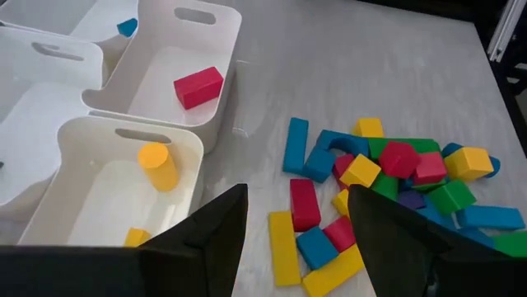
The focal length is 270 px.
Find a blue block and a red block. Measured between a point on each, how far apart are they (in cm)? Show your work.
Blue block: at (319, 252), depth ≈ 27.7 cm
Red block: at (198, 87), depth ≈ 34.5 cm
Offset in the image plane ≈ 23.5 cm
Depth offset = 34.5 - 27.7 = 6.8 cm
Distance = √(offset in the image plane² + depth offset²) = √(23.5² + 6.8²) = 24.5 cm
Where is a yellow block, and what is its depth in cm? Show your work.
Location: (286, 267)
Edge pixels: (272, 249), (295, 247)
Apparent span = √((295 - 272)² + (249 - 247)²) = 23 px
True span ≈ 2.5 cm
Distance from the camera = focal length × true span / apparent span = 270 × 2.5 / 23 = 29.3 cm
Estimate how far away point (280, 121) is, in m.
0.377
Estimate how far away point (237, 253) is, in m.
0.091
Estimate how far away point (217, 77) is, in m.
0.356
